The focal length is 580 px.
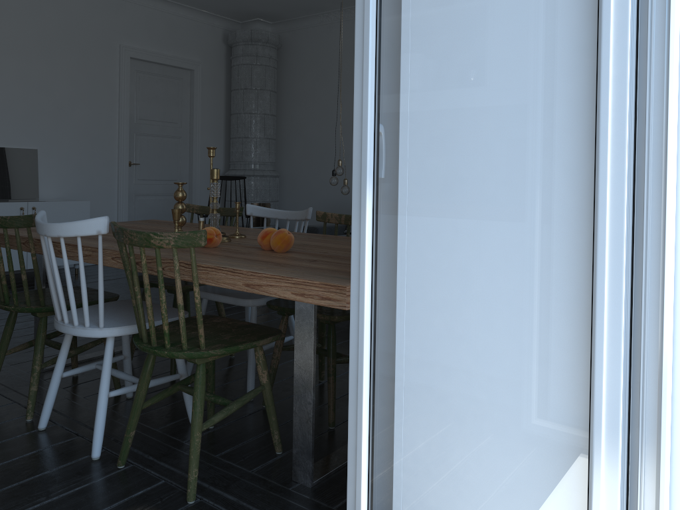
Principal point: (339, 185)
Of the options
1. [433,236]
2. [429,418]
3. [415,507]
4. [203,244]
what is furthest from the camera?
[433,236]

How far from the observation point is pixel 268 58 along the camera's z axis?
764 cm

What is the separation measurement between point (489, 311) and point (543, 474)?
165 inches

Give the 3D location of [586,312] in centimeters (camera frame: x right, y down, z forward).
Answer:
(673, 348, 1599)

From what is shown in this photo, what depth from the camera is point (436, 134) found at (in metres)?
16.7

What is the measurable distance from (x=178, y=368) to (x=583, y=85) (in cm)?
1639

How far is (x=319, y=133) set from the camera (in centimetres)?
760

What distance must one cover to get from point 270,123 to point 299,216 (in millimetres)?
4836

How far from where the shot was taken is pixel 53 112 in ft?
19.8

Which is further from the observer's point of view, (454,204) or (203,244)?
(454,204)

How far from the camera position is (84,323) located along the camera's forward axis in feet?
6.81

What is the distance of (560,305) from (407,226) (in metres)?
4.73

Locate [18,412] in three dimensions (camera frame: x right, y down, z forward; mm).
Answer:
(-1323, 935, 2405)

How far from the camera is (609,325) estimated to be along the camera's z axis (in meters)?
0.98

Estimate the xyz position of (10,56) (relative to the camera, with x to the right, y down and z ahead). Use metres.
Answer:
(-3.21, -1.25, 5.70)

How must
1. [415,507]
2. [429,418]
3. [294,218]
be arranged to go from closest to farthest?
1. [294,218]
2. [415,507]
3. [429,418]

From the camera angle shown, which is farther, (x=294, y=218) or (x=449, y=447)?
(x=449, y=447)

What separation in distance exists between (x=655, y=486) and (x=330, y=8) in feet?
22.6

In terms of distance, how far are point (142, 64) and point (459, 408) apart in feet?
40.8

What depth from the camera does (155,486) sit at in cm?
185

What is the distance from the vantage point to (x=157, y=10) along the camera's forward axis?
703 centimetres

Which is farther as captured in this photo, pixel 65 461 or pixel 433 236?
pixel 433 236

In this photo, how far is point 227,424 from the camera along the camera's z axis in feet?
7.62
